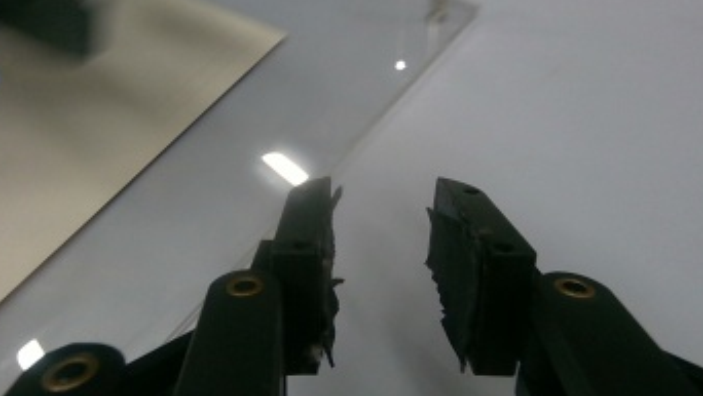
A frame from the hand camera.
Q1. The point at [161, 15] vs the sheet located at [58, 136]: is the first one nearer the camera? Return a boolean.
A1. false

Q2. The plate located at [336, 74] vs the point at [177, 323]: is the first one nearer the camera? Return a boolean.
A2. false

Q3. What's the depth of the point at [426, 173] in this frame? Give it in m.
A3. 0.17m

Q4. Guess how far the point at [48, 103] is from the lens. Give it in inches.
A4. 8in

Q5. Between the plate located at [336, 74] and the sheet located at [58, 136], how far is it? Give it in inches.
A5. 5in

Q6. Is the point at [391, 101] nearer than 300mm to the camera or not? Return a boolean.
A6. true

